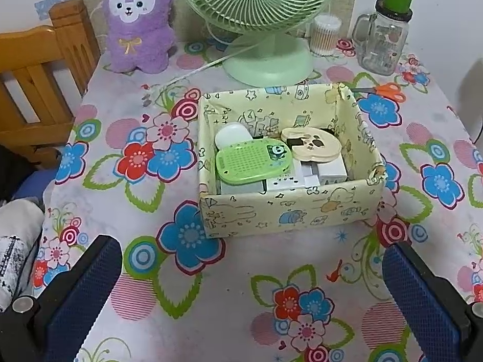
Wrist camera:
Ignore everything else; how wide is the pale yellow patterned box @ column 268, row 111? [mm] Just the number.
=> 198
